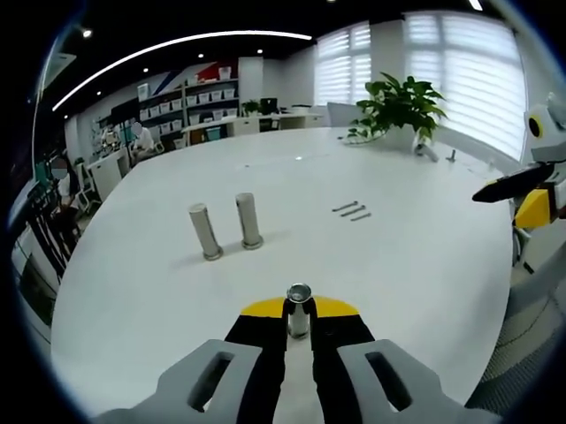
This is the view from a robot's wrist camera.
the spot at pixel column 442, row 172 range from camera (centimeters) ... 50.2
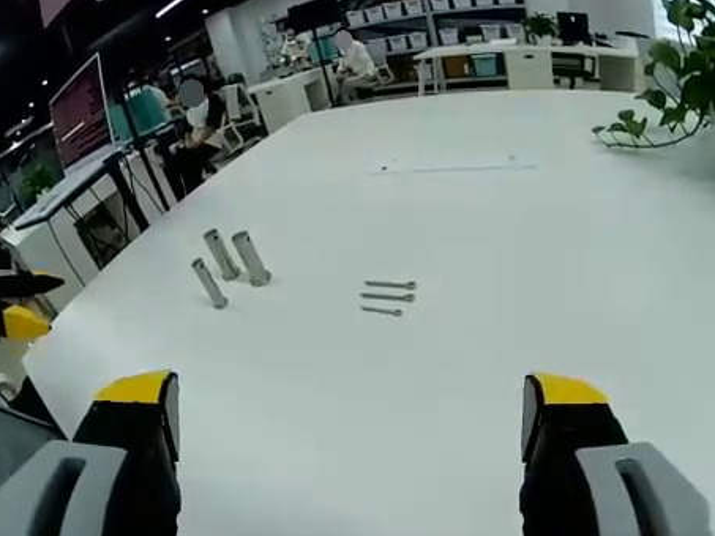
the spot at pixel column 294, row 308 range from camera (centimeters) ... 33.3
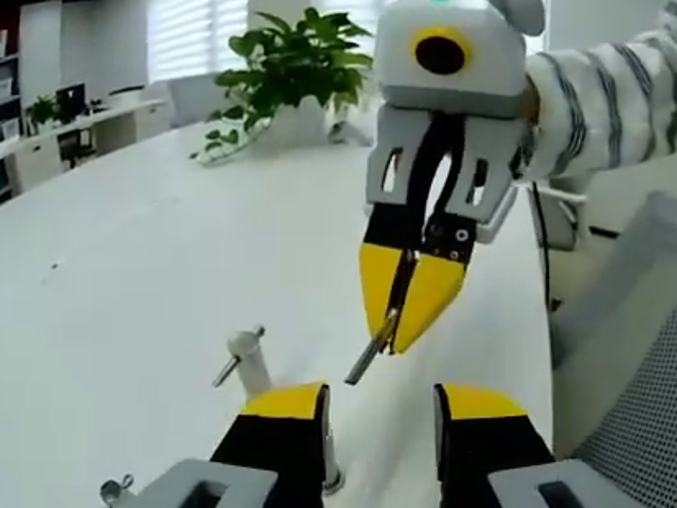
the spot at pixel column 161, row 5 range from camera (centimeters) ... 293.2
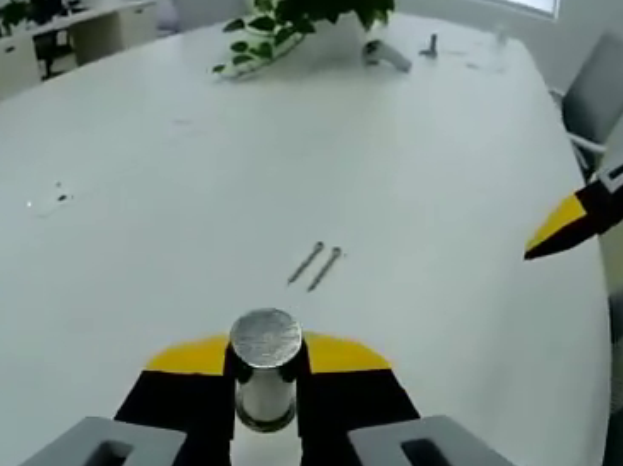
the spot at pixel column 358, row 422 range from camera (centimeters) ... 6.9
